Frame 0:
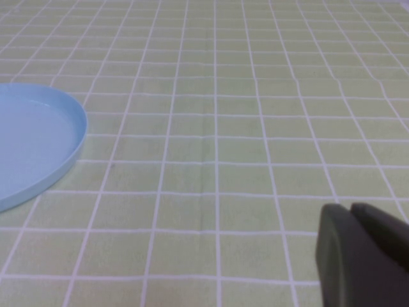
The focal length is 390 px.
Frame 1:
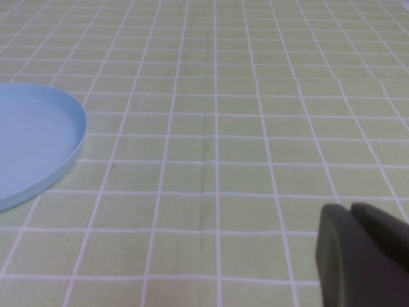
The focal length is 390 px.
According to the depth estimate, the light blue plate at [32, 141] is 38.0 cm from the camera.
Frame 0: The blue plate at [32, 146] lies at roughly 37.6 cm from the camera.
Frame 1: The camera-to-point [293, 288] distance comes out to 26.3 cm.
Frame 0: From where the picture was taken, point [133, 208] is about 31.8 cm away.
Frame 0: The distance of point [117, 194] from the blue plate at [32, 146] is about 11.0 cm.
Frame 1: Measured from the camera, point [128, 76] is 49.2 cm away.
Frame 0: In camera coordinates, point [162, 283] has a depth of 26.5 cm.
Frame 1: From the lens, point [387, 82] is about 48.6 cm away.
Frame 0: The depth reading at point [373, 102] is 44.9 cm.
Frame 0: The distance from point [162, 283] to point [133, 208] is 7.5 cm.
